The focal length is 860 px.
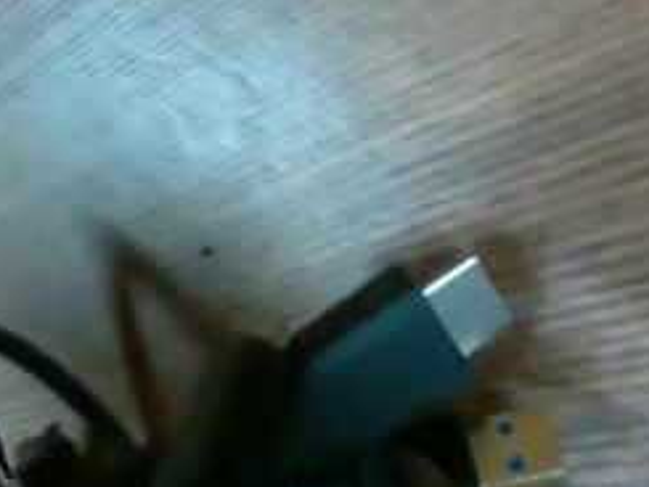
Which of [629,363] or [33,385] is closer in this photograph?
[629,363]

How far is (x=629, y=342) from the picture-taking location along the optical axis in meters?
0.14

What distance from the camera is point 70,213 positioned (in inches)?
7.07

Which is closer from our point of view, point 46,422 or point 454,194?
point 454,194

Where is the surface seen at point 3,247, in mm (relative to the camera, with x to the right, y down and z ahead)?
(-75, 1, 192)

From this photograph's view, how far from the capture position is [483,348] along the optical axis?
0.485ft

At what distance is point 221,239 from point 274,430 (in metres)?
0.04

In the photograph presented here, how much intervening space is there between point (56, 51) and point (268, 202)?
0.06 metres

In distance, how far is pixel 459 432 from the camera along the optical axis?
0.483ft

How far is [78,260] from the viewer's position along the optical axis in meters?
0.18

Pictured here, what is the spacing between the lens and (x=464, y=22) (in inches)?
5.23

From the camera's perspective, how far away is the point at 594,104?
129 millimetres

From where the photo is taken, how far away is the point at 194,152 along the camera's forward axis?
16.1 cm

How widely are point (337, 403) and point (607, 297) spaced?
0.04 metres

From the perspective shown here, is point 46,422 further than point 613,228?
Yes

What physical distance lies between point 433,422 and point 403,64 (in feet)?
0.19

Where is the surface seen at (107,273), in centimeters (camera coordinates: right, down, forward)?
(-4.7, 0.7, 18.0)

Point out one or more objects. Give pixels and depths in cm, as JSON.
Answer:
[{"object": "grey plug", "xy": [403, 334], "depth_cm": 13.7}, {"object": "gold-coloured plug", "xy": [515, 451], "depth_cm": 14.5}]
